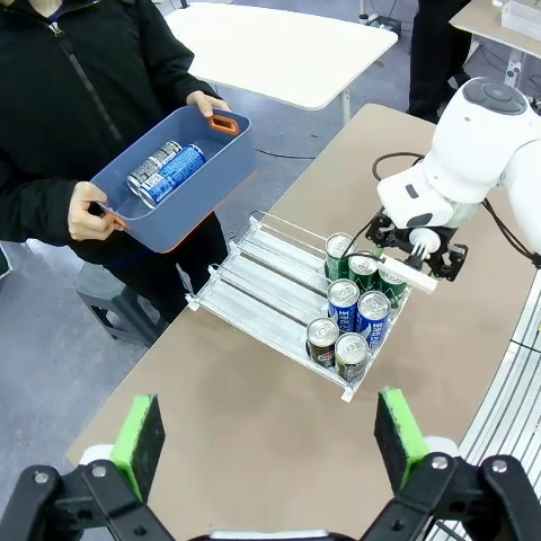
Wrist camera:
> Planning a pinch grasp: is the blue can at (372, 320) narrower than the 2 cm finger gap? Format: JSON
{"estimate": false}
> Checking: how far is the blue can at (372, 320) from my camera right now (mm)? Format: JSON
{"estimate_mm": 612}
